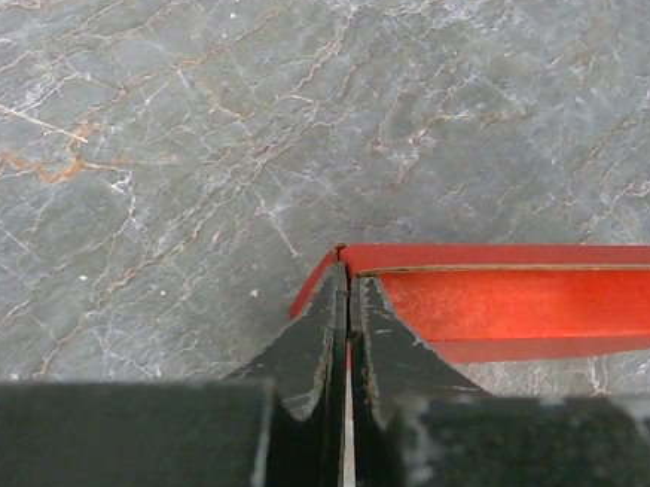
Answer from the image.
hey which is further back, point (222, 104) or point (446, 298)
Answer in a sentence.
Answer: Point (222, 104) is deeper.
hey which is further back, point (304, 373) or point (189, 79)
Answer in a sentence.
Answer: Point (189, 79) is deeper.
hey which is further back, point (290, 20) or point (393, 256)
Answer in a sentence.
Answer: Point (290, 20) is deeper.
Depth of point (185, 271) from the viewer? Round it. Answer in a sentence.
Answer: The depth is 0.23 meters.
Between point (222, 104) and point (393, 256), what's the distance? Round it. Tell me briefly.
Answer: Close to 0.14 meters.
